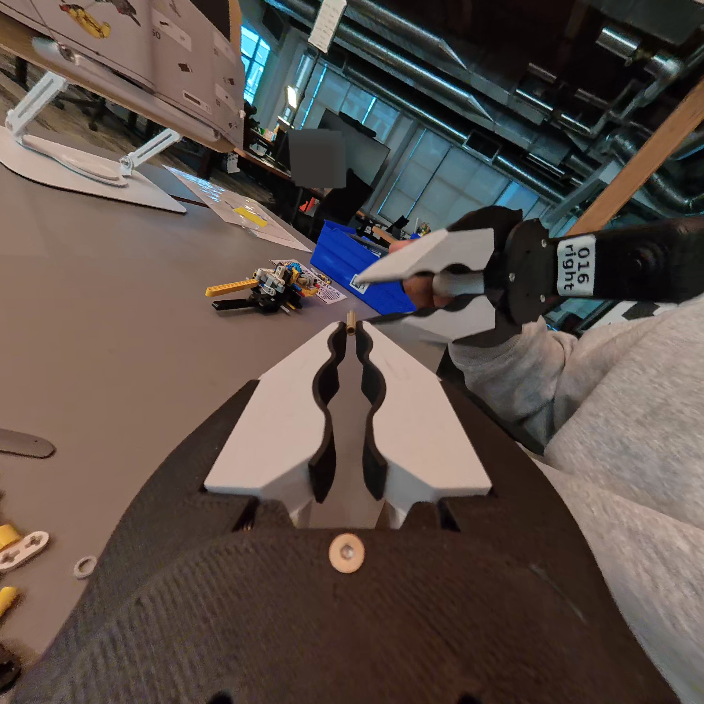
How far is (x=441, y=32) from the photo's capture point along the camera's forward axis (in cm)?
400.1

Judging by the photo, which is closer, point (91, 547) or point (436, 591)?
point (436, 591)

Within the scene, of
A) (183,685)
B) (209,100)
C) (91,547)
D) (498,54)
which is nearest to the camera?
(183,685)

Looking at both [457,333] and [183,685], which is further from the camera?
[457,333]

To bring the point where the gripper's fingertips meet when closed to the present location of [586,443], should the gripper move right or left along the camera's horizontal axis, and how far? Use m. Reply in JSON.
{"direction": "right", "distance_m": 0.211}

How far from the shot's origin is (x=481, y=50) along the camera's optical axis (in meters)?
3.788

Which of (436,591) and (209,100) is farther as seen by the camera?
(209,100)

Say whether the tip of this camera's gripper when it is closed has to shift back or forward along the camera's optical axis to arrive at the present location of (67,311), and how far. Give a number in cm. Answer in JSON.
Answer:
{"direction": "forward", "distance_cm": 7.4}

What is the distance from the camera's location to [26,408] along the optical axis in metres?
0.163

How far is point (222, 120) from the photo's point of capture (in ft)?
1.520

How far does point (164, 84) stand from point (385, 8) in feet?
18.405

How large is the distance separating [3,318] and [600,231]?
391mm

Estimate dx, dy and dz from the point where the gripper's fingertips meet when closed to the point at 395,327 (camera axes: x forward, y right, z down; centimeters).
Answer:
(2.1, 2.6, 0.0)

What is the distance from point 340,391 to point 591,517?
0.237 m

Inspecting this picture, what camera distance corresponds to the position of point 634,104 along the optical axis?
267.0 centimetres

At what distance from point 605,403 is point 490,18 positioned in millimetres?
5110

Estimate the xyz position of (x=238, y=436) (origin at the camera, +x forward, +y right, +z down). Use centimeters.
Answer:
(7.6, -2.9, 2.2)

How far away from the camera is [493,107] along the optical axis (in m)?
4.410

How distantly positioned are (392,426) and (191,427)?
18.0cm

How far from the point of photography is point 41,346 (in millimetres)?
194

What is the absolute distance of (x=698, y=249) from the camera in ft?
0.469

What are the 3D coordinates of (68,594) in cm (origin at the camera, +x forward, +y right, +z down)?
(11.9, -11.5, 9.8)

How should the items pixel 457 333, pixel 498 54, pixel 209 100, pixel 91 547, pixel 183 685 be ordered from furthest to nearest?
pixel 498 54 → pixel 209 100 → pixel 457 333 → pixel 91 547 → pixel 183 685

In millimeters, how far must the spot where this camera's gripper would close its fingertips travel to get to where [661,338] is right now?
301

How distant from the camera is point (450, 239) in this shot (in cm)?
17.6

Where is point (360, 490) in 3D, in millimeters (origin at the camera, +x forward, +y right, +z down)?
(242, 7, 113)

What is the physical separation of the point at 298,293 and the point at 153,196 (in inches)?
12.00
